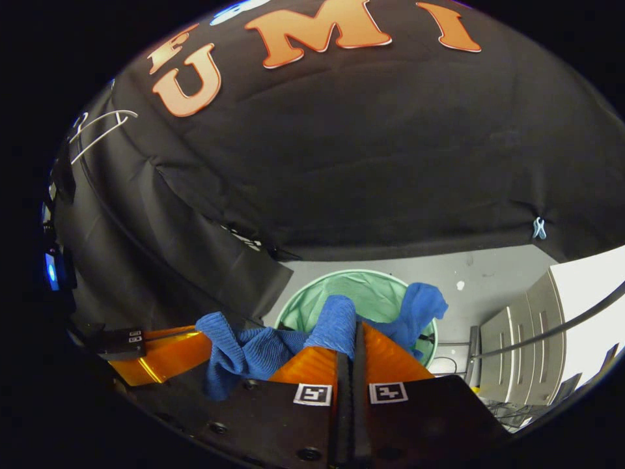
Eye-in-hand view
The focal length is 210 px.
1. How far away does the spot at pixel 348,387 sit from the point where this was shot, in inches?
The camera is 2.7 in from the spot at pixel 348,387.
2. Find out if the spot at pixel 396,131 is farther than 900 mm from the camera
No.
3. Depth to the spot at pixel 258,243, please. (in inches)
Depth: 44.2 in.
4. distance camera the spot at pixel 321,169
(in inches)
Roughly 27.4 in.
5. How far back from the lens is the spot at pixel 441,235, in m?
About 0.909 m from the camera.
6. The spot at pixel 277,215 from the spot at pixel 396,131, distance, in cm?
Approximately 61.9 cm.
